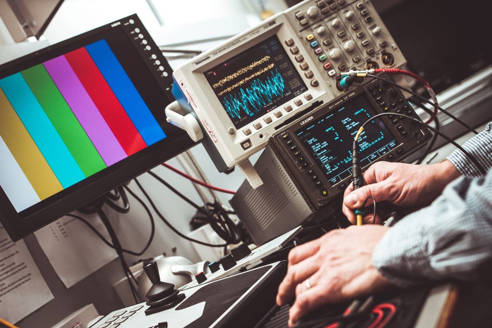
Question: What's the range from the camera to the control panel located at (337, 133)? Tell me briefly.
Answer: Close to 100.8 centimeters.

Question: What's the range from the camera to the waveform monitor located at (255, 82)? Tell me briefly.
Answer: Close to 103.4 centimeters.

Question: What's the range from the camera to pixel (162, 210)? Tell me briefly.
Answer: Close to 135.6 centimeters.

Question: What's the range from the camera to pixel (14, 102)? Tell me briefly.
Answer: Close to 106.2 centimeters.

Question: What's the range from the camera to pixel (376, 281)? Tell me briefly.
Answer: Close to 69.0 centimeters.

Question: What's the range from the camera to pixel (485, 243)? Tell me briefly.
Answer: Close to 64.9 centimeters.

